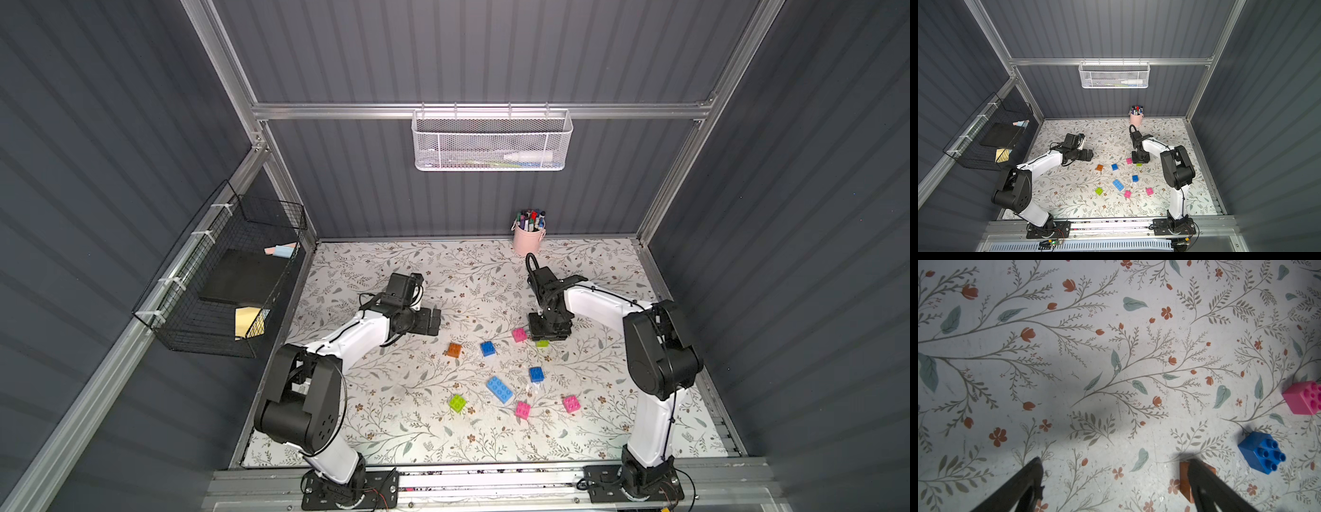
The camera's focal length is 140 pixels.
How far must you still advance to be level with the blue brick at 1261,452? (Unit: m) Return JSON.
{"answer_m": 0.049}
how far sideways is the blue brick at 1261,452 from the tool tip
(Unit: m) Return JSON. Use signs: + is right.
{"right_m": 0.162}
